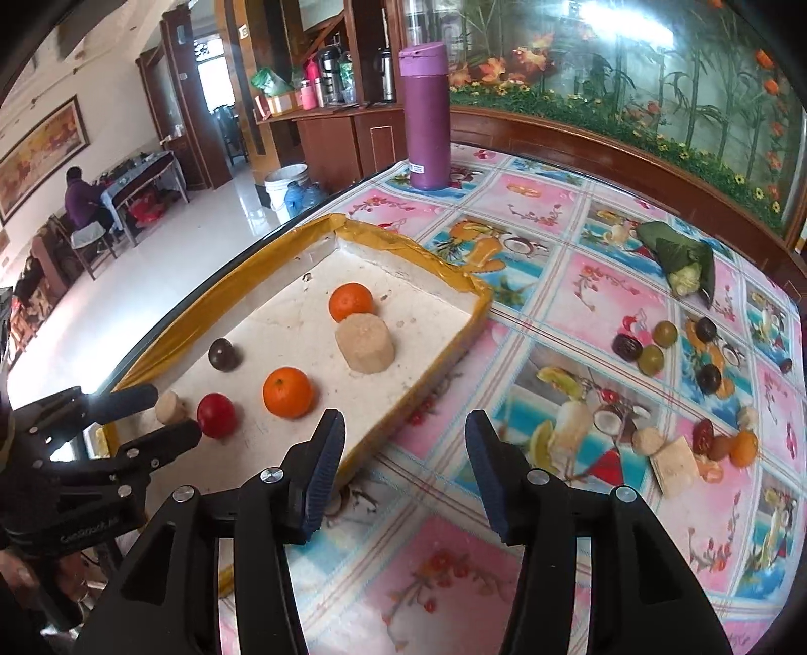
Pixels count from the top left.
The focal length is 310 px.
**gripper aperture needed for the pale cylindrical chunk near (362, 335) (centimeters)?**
around 3.5 cm

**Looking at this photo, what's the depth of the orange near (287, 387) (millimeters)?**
around 188 mm

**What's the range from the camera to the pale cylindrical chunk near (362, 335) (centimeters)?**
around 20.9 cm

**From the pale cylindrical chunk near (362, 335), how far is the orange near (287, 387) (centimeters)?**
around 6.2 cm

